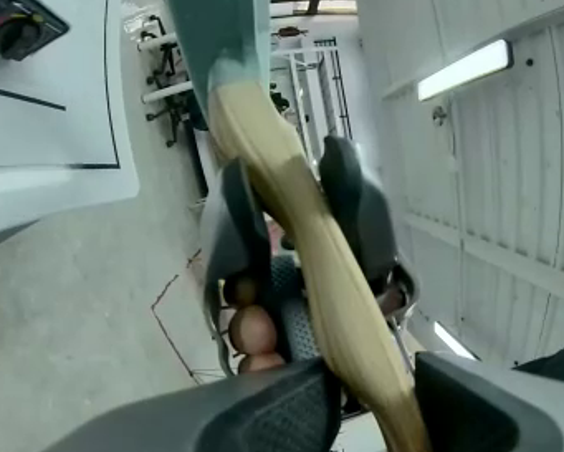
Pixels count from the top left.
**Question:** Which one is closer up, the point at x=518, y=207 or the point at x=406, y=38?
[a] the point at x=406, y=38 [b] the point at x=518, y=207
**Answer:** [b]

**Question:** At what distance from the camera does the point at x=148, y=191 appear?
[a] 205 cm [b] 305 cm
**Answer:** [a]

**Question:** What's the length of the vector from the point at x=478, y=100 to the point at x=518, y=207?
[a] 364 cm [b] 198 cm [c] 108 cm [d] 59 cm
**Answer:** [c]

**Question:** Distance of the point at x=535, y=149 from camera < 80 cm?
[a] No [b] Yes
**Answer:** [a]

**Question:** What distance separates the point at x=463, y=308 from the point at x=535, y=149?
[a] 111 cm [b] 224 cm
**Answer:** [b]

